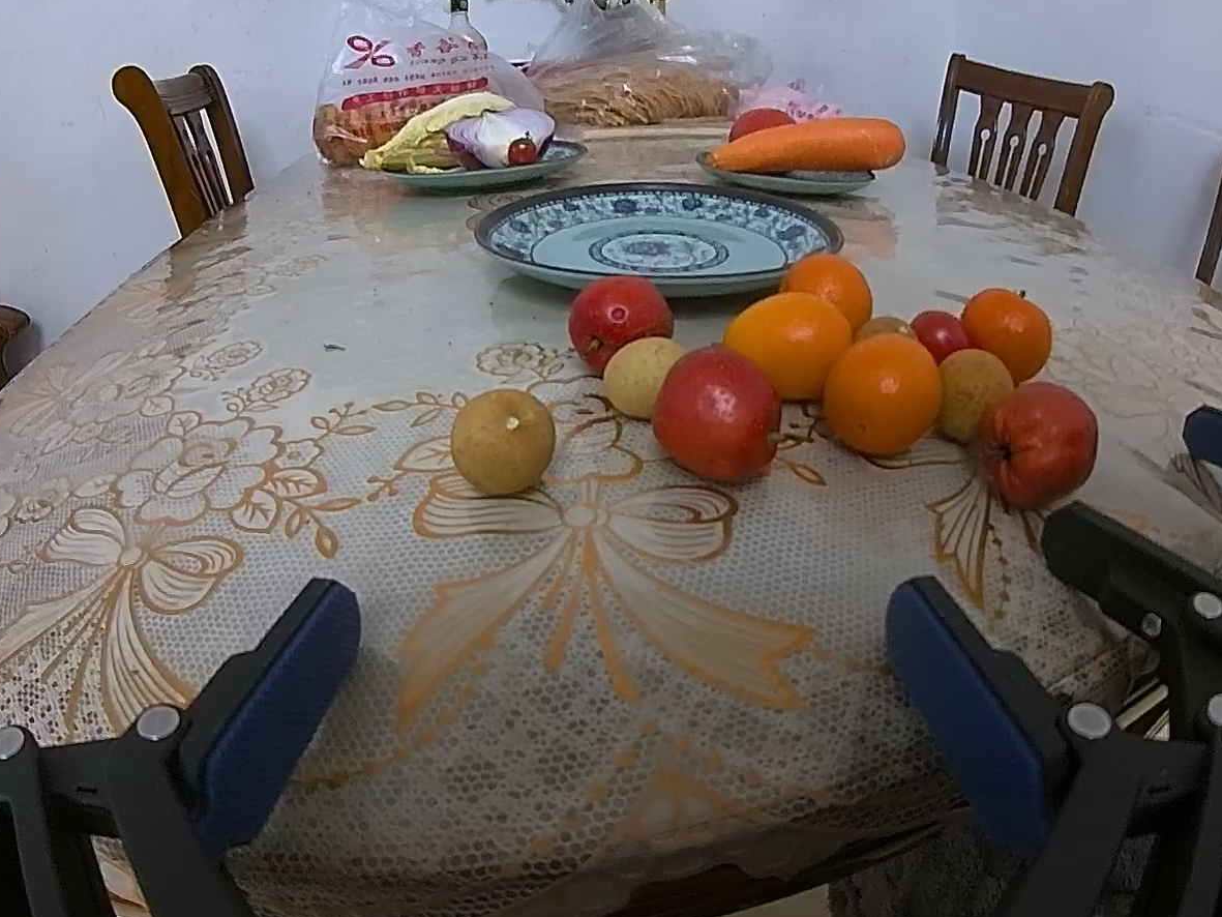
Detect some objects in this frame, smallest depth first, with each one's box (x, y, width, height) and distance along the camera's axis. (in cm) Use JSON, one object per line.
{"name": "red apple", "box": [980, 381, 118, 129], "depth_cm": 12.7}
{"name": "yellow-brown round fruit", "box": [450, 389, 106, 107], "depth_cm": 13.8}
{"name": "red apple", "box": [652, 347, 129, 135], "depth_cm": 14.0}
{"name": "orange fruit", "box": [823, 333, 120, 122], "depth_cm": 14.7}
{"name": "yellow-brown round fruit", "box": [937, 349, 78, 95], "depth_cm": 16.0}
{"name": "orange fruit", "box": [723, 292, 129, 109], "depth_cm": 17.1}
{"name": "yellow-brown round fruit", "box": [603, 336, 83, 84], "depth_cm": 17.2}
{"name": "orange fruit", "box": [961, 288, 91, 96], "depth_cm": 18.4}
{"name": "red apple", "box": [568, 275, 106, 100], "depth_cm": 18.7}
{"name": "red apple", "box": [912, 309, 59, 55], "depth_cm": 18.8}
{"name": "orange fruit", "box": [780, 254, 93, 79], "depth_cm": 19.7}
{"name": "blue patterned plate", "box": [475, 182, 368, 114], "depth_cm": 31.8}
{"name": "orange carrot", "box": [709, 118, 196, 56], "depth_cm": 43.5}
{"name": "blue patterned plate", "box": [389, 140, 199, 53], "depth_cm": 53.8}
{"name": "wooden chair", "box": [112, 64, 140, 173], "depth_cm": 78.0}
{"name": "wooden chair", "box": [931, 54, 183, 161], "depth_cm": 99.8}

